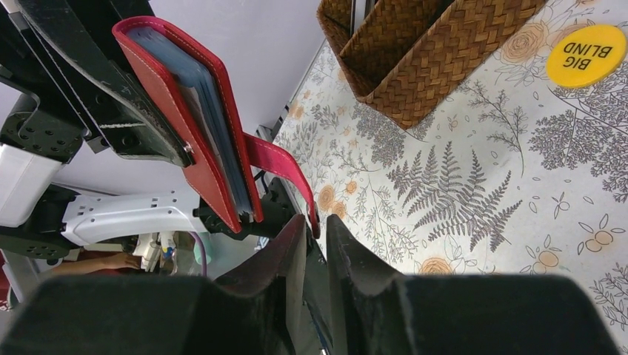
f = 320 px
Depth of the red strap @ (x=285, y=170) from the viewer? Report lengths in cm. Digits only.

15.3

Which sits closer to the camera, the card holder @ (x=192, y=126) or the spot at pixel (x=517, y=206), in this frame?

card holder @ (x=192, y=126)

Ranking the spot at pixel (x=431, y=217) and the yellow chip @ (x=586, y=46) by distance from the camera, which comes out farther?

spot at pixel (x=431, y=217)

